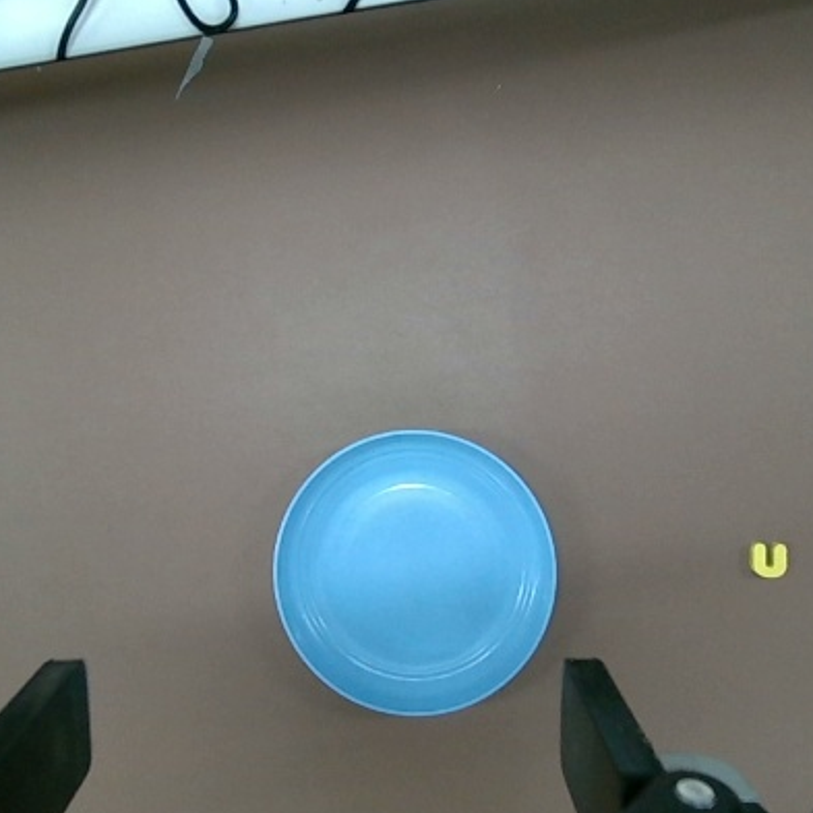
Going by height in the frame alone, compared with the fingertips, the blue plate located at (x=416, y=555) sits higher.
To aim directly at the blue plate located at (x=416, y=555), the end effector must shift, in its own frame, down.
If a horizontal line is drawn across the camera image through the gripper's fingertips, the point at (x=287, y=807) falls below it.
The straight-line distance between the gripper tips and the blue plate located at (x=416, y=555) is 421 mm.
